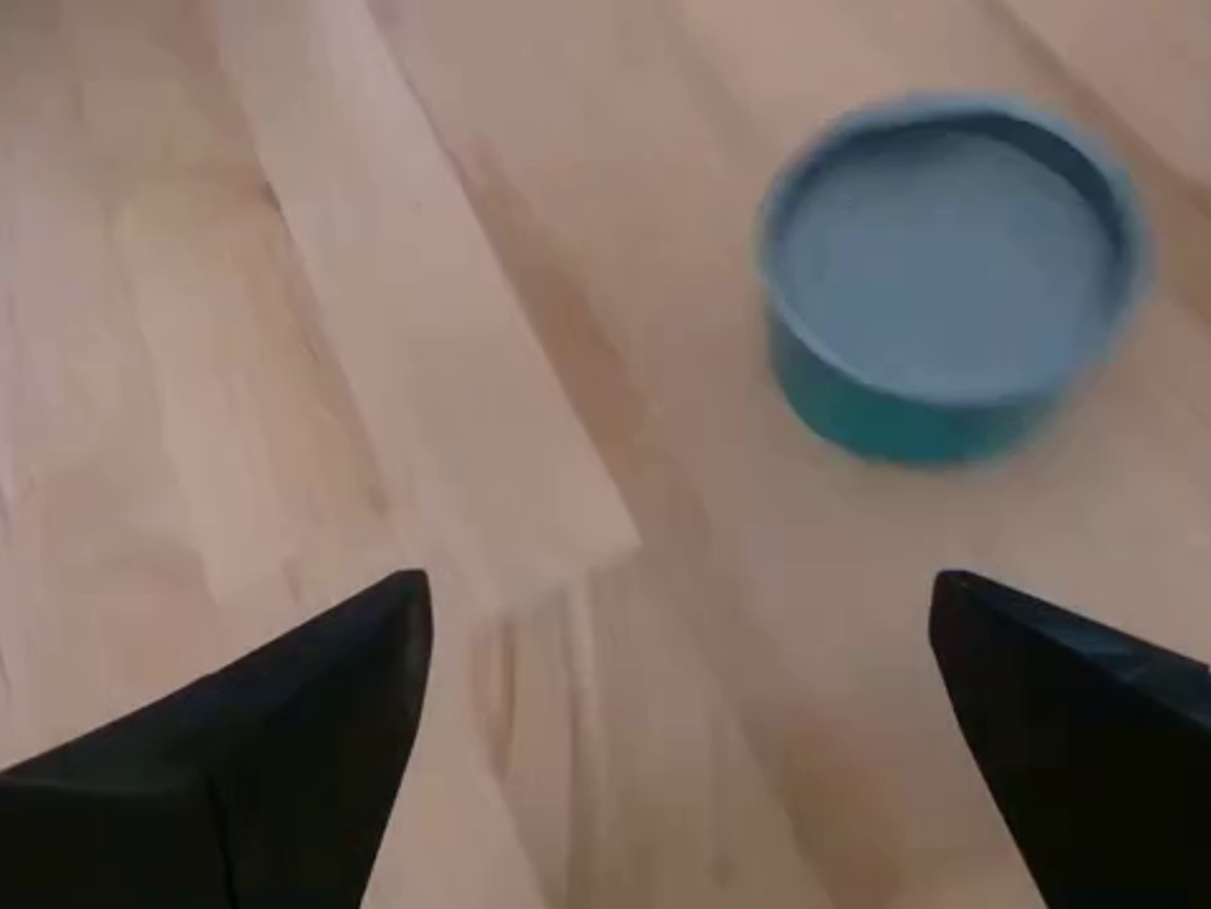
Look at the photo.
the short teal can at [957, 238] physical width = 6.4cm.
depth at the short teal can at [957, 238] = 14.7cm.
